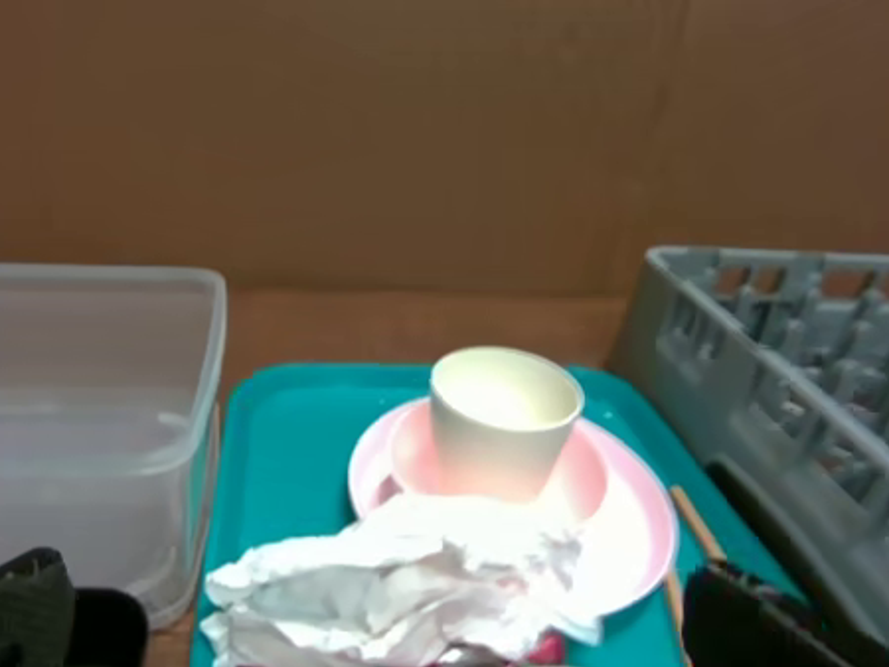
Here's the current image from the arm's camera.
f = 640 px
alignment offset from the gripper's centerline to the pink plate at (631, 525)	Right 14.3 cm, down 17.6 cm.
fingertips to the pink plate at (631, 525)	31.3 cm.
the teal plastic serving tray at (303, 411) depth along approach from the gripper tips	32.2 cm.
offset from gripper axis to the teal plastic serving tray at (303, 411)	Left 5.6 cm, down 16.3 cm.
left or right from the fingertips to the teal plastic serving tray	Left.
